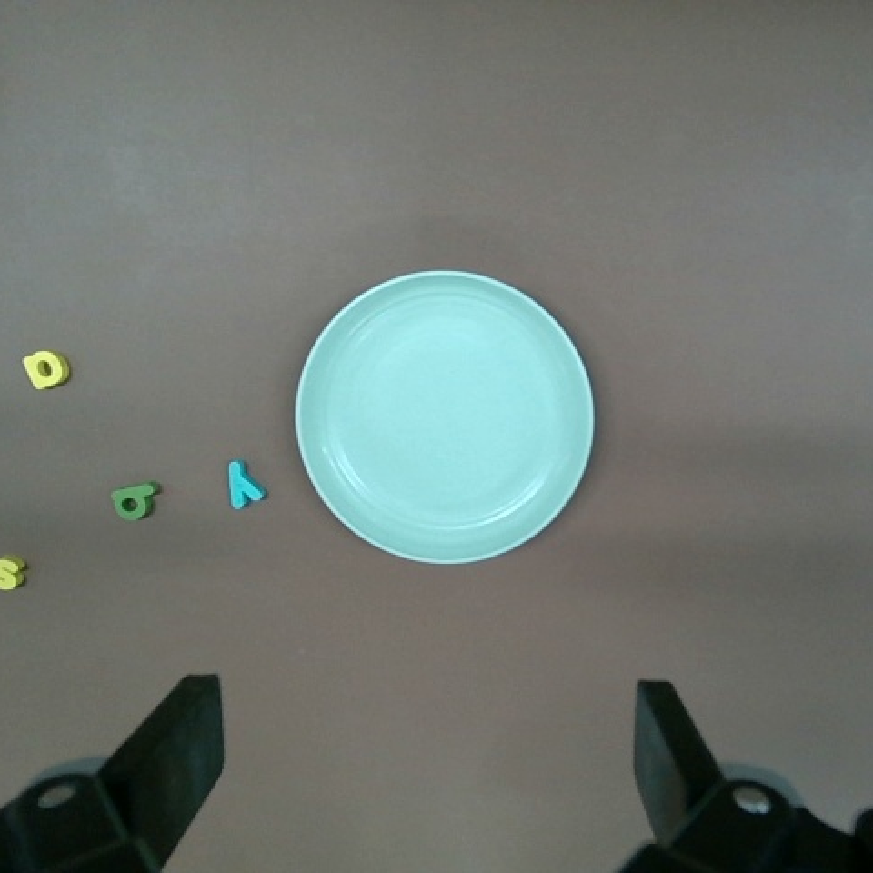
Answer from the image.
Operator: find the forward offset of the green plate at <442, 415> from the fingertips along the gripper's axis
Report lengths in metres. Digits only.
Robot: 0.332
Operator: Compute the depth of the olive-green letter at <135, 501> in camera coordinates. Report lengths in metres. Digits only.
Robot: 0.516
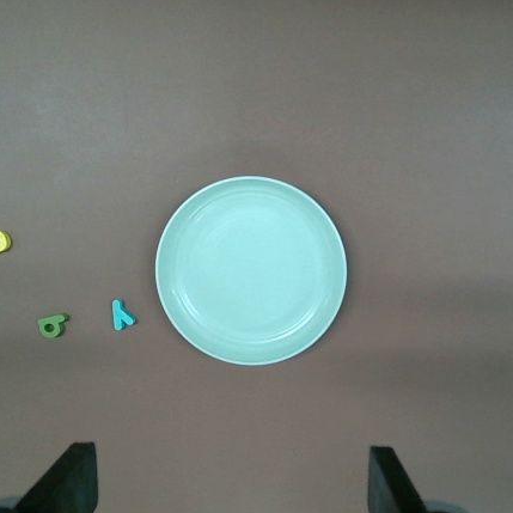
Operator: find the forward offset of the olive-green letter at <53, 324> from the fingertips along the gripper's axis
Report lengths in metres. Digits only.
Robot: 0.360
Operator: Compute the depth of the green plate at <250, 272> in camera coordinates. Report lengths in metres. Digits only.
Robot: 0.499
